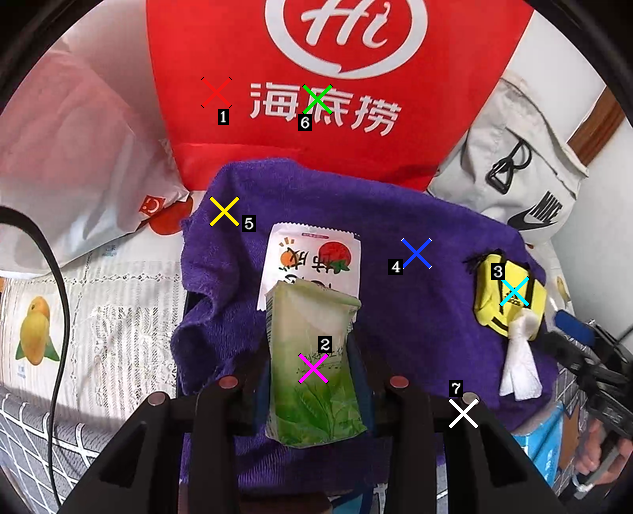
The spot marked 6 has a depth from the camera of 12.1 centimetres.
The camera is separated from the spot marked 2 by 9.7 centimetres.
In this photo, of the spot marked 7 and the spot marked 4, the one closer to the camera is the spot marked 7.
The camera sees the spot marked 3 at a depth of 18.5 centimetres.
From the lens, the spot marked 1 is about 10.9 centimetres away.
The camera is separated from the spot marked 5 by 15.4 centimetres.
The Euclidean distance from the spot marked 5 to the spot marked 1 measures 8.2 centimetres.
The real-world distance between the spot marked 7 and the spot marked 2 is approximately 6.3 centimetres.
